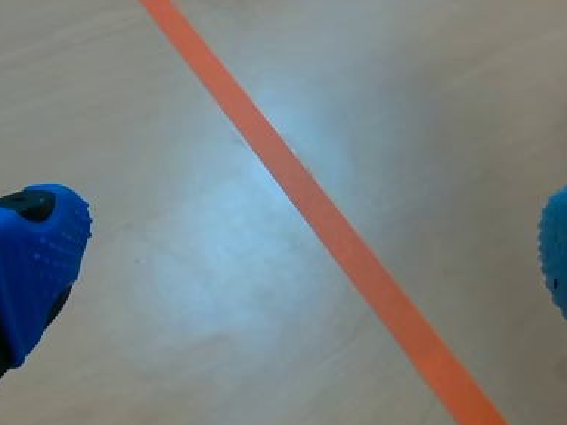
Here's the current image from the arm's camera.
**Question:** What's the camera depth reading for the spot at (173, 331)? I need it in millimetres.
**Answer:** 279 mm

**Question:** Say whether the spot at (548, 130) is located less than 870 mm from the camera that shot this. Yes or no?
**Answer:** Yes

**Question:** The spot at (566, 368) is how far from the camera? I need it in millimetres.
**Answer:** 287 mm

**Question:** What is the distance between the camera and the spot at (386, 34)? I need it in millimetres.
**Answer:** 383 mm

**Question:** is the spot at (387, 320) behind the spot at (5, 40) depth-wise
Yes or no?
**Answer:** No

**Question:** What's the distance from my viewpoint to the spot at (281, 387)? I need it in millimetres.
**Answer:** 271 mm

